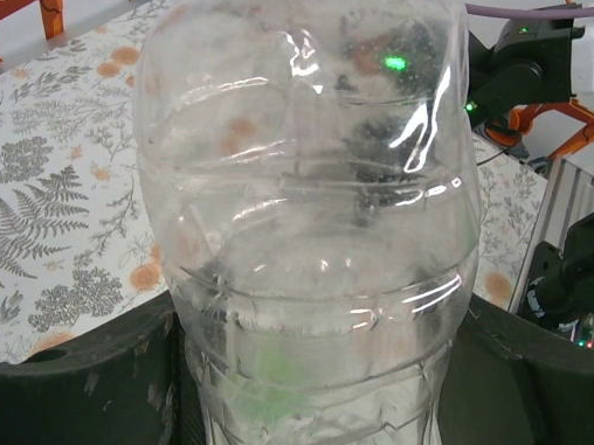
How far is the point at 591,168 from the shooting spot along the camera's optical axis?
0.751 metres

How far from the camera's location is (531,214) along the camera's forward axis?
67.3 cm

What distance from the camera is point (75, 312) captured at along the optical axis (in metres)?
0.454

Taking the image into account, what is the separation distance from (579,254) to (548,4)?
383 millimetres

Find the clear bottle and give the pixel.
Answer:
(311, 165)

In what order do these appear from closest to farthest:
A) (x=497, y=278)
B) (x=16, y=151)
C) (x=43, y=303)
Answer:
(x=43, y=303)
(x=16, y=151)
(x=497, y=278)

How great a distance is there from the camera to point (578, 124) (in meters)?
0.714

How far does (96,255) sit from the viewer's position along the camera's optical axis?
49.0 centimetres

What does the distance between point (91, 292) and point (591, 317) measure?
615 millimetres

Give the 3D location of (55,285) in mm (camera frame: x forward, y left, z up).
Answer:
(463, 238, -62)

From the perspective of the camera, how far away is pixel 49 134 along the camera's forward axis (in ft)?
1.838

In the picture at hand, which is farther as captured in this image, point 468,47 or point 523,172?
point 523,172

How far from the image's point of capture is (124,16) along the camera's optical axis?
0.713m

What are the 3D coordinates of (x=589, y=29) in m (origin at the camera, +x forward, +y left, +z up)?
(0.325, -0.219, 0.144)

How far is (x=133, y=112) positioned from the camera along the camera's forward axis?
0.607m

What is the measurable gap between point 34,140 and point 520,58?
1.733ft

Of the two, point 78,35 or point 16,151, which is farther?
point 78,35

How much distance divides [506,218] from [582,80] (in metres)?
0.340
